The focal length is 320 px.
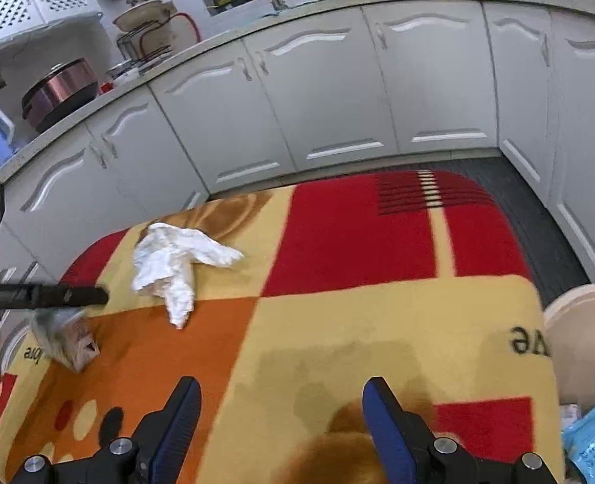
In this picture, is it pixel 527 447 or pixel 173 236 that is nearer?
pixel 527 447

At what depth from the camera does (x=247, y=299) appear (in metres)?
0.230

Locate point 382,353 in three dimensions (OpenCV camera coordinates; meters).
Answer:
(0.048, 0.060, 0.164)

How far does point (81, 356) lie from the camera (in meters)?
0.229

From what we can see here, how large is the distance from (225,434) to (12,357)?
72.3cm

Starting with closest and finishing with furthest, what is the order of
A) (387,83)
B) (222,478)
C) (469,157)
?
(222,478), (387,83), (469,157)

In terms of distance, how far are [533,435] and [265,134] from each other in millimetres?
1361

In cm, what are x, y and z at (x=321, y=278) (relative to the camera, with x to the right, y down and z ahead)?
(1.7, 2.6, 22.3)

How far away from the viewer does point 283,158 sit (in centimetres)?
138.9

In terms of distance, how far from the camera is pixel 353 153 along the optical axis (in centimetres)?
132.1

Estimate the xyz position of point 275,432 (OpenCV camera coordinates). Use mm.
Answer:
(-11, 100, 146)

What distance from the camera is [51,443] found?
0.171m

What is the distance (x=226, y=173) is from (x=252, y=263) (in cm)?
129.3

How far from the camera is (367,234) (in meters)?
0.244

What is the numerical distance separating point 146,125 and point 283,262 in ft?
3.879

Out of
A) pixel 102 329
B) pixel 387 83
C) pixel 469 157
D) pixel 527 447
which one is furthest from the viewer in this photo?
pixel 469 157

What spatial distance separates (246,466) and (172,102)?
1418 mm

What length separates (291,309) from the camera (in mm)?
209

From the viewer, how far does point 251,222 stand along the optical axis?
31.2cm

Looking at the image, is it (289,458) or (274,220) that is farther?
(274,220)

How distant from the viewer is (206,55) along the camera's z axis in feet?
3.535

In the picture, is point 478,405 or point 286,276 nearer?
point 478,405

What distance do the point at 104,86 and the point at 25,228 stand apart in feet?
3.482
